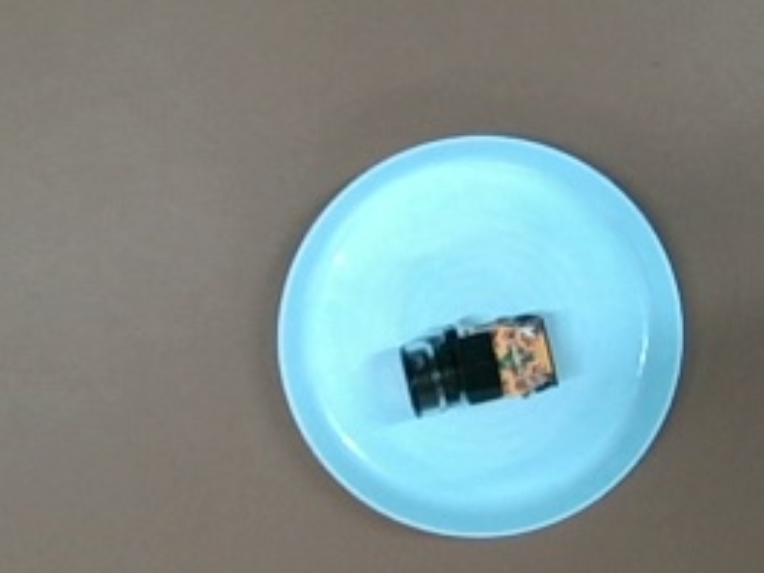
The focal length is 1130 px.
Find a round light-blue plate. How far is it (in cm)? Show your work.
Pixel: (478, 227)
Endpoints: (279, 337), (681, 337)
Apparent size = 681 - 279 = 402 px
Actual size: about 18.6 cm
Depth = focal length * actual size / apparent size = 1130 * 18.6 / 402 = 52.3 cm
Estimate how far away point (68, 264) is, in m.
0.54
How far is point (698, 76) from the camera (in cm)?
51.9
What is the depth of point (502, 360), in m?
0.50
